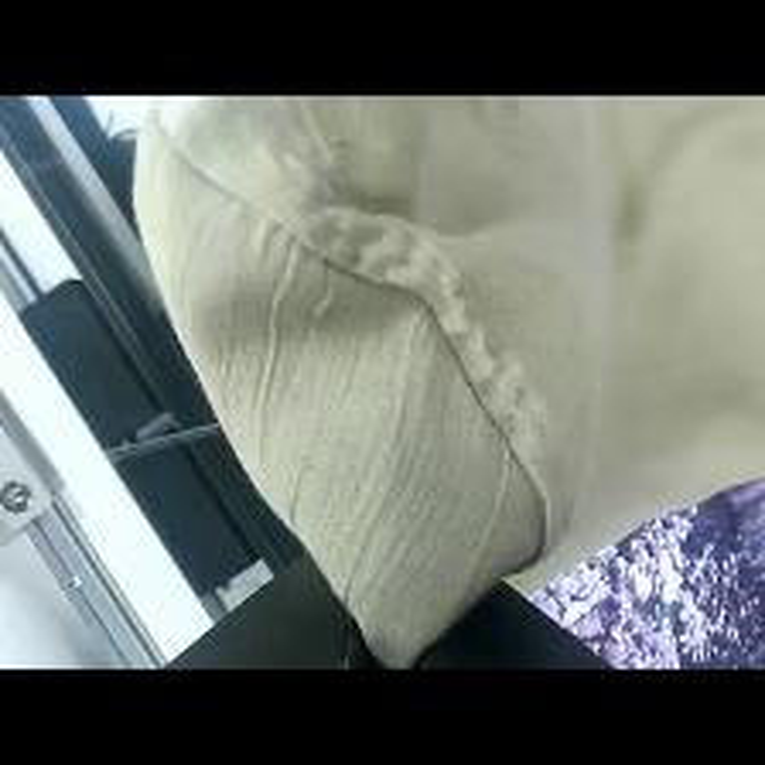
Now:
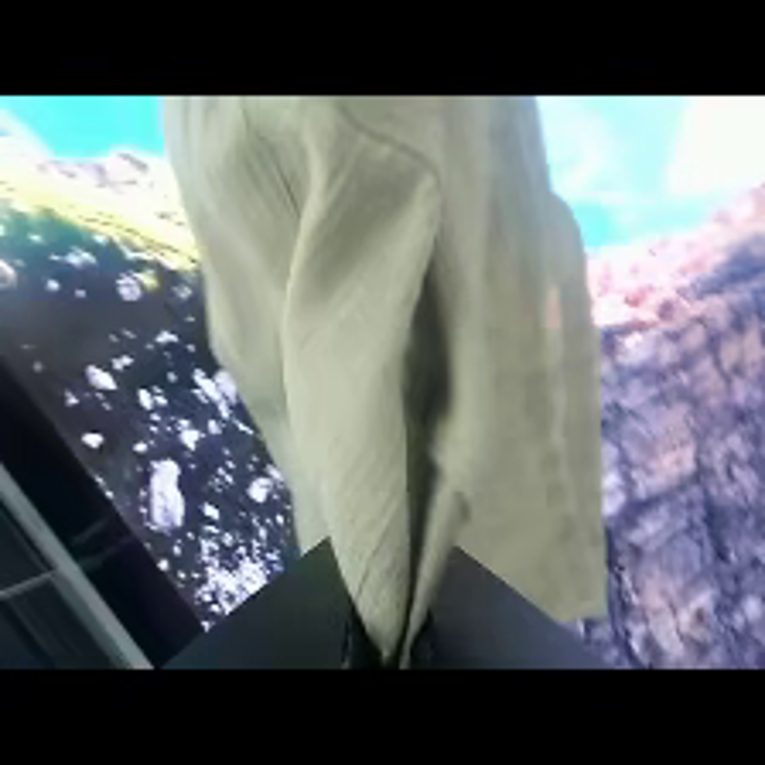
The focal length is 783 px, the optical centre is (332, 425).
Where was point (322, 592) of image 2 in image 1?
on the gripper
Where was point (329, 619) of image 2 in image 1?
on the gripper
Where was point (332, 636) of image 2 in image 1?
on the gripper
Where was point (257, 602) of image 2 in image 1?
on the gripper
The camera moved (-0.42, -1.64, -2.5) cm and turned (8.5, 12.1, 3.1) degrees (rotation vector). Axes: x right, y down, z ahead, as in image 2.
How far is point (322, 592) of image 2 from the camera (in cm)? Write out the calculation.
Same point in image 1: it moves with the camera, so can't triangulate
Depth ≈ 12.4 cm
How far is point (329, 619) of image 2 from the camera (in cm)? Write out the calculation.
Same point in image 1: it moves with the camera, so can't triangulate
Depth ≈ 11.7 cm
